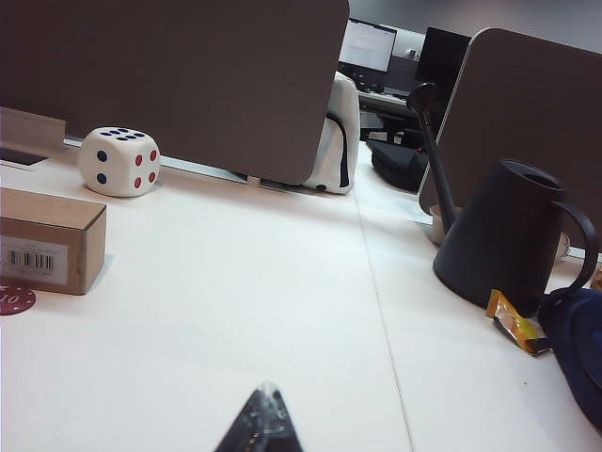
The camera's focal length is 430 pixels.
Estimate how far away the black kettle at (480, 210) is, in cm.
56.4
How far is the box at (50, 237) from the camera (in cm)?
40.2
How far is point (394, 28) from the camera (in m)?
3.943
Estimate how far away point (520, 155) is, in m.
0.726
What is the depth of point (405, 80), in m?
4.135
